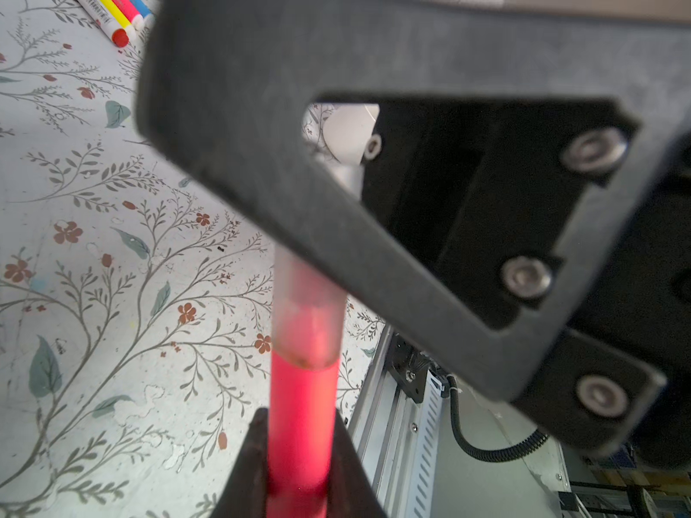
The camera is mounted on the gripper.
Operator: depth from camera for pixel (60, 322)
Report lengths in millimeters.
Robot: 153 millimeters
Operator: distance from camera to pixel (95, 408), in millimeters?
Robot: 153 millimeters
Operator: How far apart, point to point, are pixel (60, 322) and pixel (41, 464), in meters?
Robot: 0.071 meters
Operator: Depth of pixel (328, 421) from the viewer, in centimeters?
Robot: 6.7 centimeters
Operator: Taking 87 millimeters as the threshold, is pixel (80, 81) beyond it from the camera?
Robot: Yes
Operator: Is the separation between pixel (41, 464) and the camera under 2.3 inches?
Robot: No
